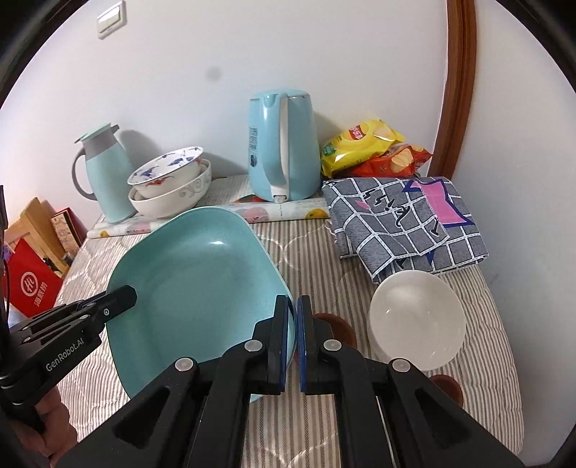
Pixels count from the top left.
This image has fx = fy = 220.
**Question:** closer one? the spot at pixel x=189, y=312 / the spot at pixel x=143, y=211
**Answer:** the spot at pixel x=189, y=312

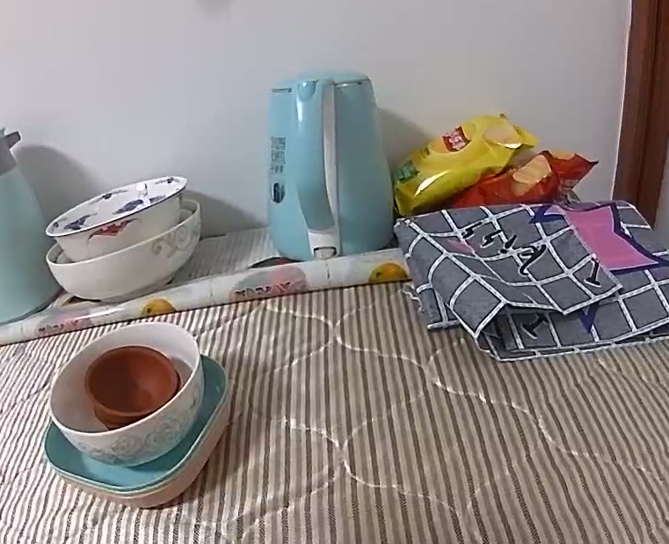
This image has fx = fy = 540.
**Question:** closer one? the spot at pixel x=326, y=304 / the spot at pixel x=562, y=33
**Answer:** the spot at pixel x=326, y=304

